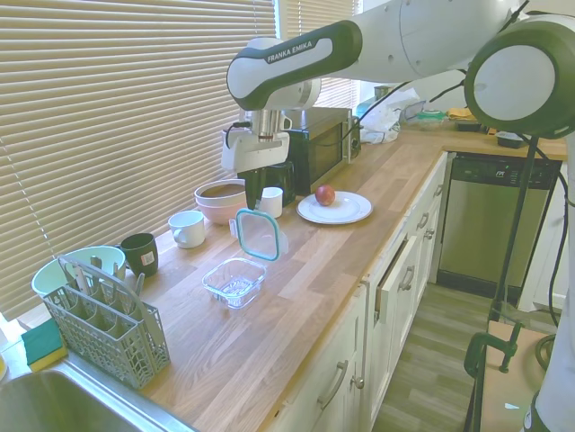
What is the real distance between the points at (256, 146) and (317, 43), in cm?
29.1
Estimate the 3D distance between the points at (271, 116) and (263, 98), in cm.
13.8
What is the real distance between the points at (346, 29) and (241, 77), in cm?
18.8
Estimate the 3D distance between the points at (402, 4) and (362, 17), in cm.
5.0
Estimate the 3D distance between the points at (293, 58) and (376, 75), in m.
0.122
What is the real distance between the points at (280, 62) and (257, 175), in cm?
29.3
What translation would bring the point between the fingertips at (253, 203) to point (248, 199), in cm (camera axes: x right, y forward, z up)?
-1.1, -0.9, 1.0
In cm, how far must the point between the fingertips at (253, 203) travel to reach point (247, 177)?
6.8
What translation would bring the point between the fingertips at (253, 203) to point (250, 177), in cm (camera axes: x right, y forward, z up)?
-0.4, -4.1, 5.6
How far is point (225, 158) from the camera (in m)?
0.697
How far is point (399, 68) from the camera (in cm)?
47.2
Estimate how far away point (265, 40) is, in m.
0.664
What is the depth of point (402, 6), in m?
0.440
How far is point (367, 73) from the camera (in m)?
0.490
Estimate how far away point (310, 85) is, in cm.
63.4
